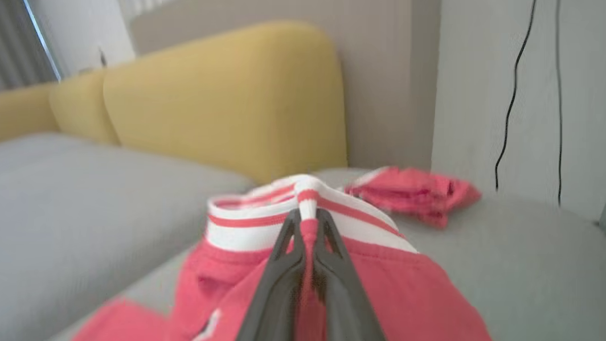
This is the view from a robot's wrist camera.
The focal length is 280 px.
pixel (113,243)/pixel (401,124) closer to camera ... Pixel (113,243).
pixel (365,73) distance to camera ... 810 mm.
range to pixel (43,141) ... 1569 mm.
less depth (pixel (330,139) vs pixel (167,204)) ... Pixel (167,204).
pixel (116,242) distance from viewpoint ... 482 mm.
